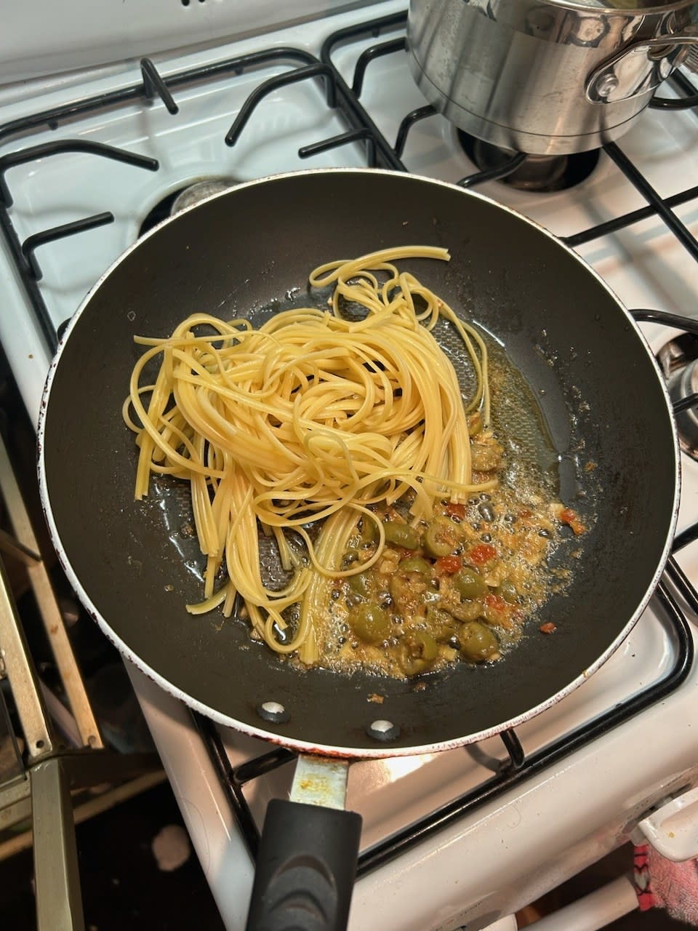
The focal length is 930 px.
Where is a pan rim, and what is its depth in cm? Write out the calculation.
Pixel: (293, 740)
Endpoints: (42, 479), (675, 531)
Apparent size = sqrt((675 - 42)**2 + (531 - 479)**2) = 635 px
True size ~ 27.5 cm
Depth = focal length * true size / apparent size = 930 * 27.5 / 635 = 40.3 cm
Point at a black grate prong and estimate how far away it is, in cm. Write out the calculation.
Pixel: (282, 83)
Endpoints: (225, 136), (331, 68)
Apparent size = sqrt((331 - 225)**2 + (136 - 68)**2) = 126 px
True size ~ 7.3 cm
Depth = focal length * true size / apparent size = 930 * 7.3 / 126 = 53.9 cm
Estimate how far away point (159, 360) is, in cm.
51.7
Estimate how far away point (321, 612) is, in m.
0.48
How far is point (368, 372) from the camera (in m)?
0.54
